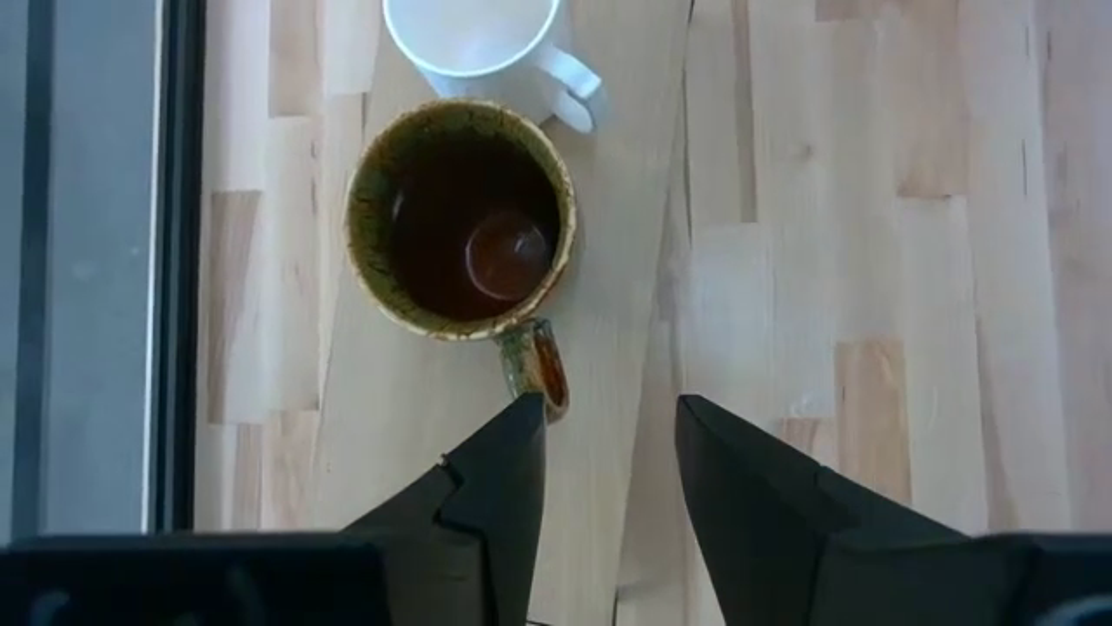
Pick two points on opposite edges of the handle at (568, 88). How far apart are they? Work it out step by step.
True size ≈ 4.3 cm
Endpoints: (535, 60), (603, 117)
Size in pixels = √((603 − 535)² + (117 − 60)²) = 89 px
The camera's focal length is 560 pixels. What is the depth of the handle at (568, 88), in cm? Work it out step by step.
Depth = focal length × true size ÷ size in pixels = 560 × 4.3 ÷ 89 = 27.1 cm
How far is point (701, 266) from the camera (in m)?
0.38
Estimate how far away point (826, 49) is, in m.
0.38
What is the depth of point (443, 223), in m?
0.31
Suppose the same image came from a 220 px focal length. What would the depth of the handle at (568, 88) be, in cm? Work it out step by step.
Depth = focal length × true size ÷ size in pixels = 220 × 4.3 ÷ 89 = 10.6 cm
